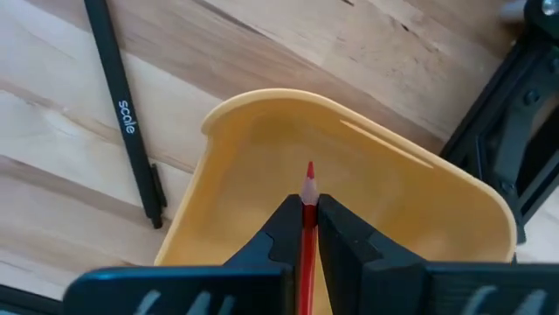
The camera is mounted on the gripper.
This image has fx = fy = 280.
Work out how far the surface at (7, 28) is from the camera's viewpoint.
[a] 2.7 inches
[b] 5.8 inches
b
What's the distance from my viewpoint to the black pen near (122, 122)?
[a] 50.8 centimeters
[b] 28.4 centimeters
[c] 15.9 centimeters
c
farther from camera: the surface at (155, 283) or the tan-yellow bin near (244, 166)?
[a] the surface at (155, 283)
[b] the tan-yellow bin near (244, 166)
b
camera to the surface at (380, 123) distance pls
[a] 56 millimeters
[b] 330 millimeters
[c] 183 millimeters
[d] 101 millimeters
c
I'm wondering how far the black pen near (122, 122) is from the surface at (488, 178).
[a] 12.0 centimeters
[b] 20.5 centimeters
b
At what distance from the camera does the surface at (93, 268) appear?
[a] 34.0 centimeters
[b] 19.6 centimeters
b
